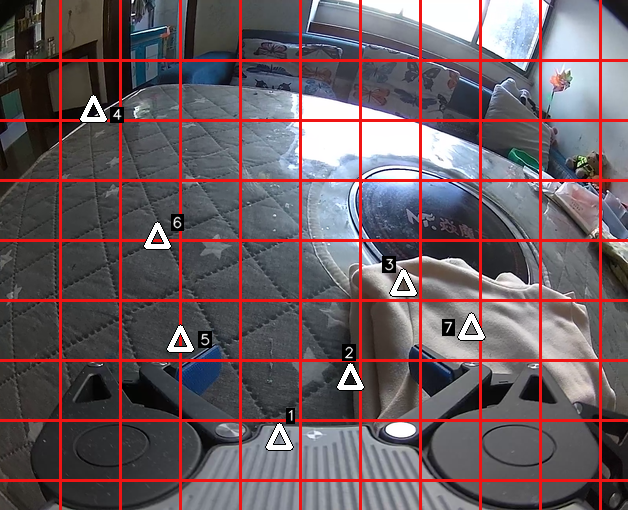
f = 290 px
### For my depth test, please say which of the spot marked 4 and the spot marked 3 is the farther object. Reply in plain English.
The spot marked 4 lies farther out.

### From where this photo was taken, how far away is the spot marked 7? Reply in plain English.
Approximately 186 mm.

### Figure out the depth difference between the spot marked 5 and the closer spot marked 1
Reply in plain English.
Looks like 108 mm.

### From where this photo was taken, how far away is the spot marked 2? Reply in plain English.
Close to 174 mm.

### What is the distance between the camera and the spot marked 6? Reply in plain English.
217 mm.

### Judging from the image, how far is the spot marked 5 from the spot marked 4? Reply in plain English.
2808 mm or so.

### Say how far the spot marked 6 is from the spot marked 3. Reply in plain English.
Roughly 197 mm.

